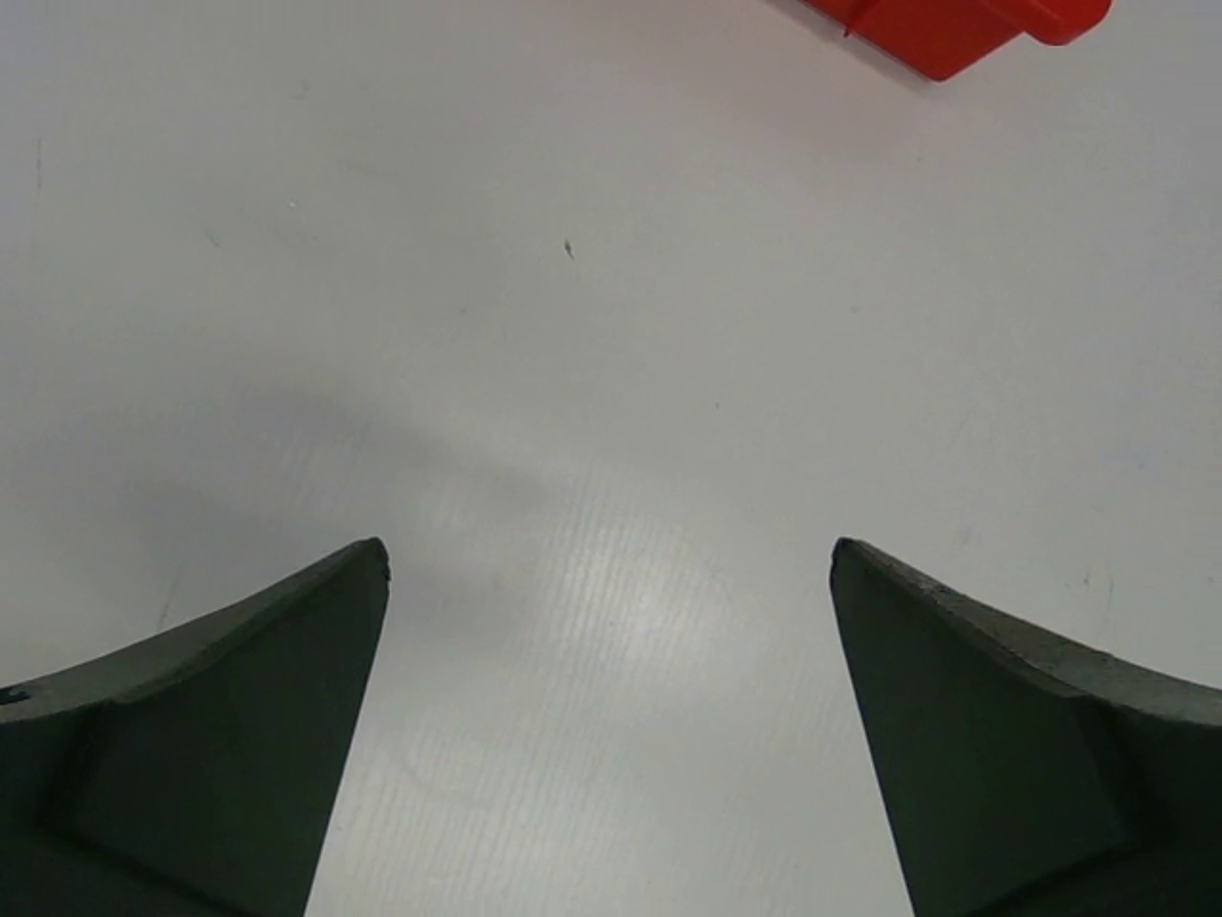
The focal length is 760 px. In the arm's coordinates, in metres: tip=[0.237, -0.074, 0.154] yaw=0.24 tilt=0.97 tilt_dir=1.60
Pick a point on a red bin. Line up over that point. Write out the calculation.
Red bin: pixel (940, 37)
Spot straight below the gripper: (502, 535)
Offset right in the image: about 0.184 m
Offset up in the image: about 0.212 m
Image right, in the arm's axes = (cos(yaw), sin(yaw)) = (cos(0.24), sin(0.24)) = (0.971, 0.238)
Image up, in the arm's axes = (-sin(yaw), cos(yaw)) = (-0.238, 0.971)
Move = offset right * image right + offset up * image up = 0.184 * (0.971, 0.238) + 0.212 * (-0.238, 0.971) = (0.128, 0.250) m
New position = tip + move = (0.237, -0.074) + (0.128, 0.250) = (0.365, 0.176) m
Length of the move = sqrt(0.128^2 + 0.250^2) = 0.281 m
Lined up already (within 0.02 m)? 0.281 >= 0.02, so no
